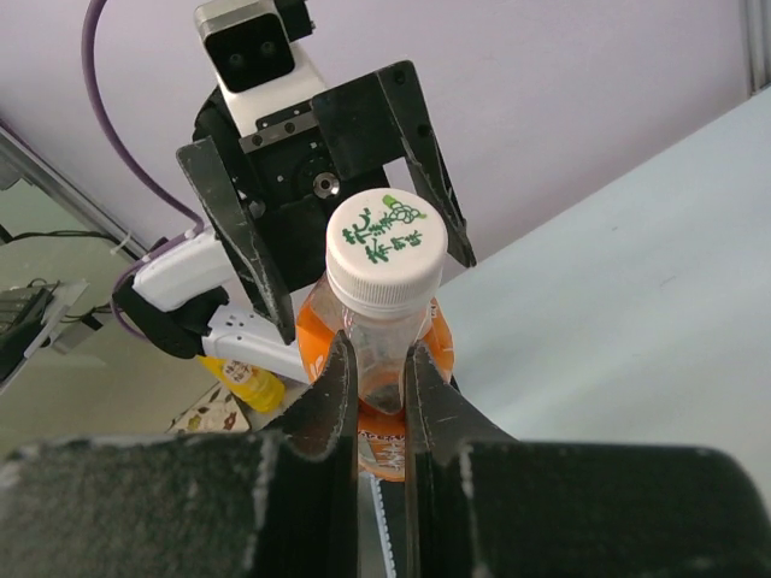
If the image were rotated 180 degrees, which side of the white cap @ (387, 235) would the yellow bottle @ (255, 385) be on, right or left?
A. right B. left
A
Would the white cap @ (387, 235) need a longer hook than the yellow bottle @ (255, 385) to pull it in to the camera?
A. no B. yes
A
If I nudge the yellow bottle @ (255, 385) away from the white cap @ (387, 235), which way does it travel in the photo, left or right?
A. right B. left
B
